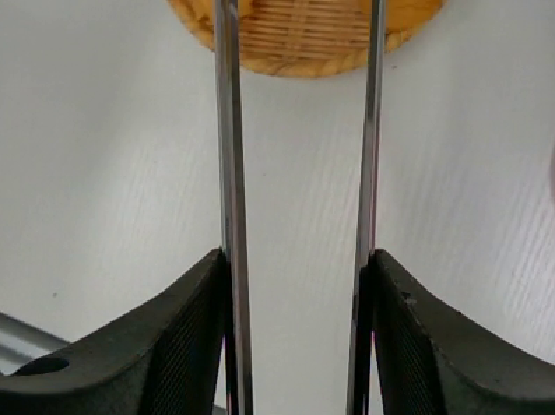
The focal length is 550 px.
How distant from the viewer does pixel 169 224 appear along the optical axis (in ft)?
1.114

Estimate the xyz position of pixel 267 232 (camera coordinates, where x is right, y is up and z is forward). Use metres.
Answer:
(-0.005, -0.014, 0.321)

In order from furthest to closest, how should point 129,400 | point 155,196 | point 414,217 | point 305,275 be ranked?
point 155,196 → point 305,275 → point 414,217 → point 129,400

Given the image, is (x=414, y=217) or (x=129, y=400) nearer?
(x=129, y=400)

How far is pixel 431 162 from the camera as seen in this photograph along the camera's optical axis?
11.32 inches

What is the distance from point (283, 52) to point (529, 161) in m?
0.140

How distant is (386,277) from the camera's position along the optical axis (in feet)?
0.389

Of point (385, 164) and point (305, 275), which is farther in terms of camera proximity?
point (305, 275)

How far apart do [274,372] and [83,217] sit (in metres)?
0.155

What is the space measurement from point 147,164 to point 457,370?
291 mm

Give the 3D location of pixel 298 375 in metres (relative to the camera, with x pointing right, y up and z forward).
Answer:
(0.013, -0.099, 0.327)

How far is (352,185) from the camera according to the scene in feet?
0.991

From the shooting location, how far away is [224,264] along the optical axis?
0.130 meters

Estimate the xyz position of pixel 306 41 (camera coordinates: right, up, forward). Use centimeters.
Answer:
(1.6, 8.7, 28.3)

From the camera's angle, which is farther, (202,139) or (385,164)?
(202,139)

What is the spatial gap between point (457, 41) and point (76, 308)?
0.287 meters

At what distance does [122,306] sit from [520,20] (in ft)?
0.941

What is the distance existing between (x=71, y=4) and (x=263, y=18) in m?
0.132

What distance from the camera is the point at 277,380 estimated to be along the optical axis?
332 millimetres

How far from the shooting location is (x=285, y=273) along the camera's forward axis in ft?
1.054

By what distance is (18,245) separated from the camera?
0.376 metres

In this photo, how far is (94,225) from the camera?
356mm

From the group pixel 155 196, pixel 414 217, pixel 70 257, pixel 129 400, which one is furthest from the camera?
pixel 70 257
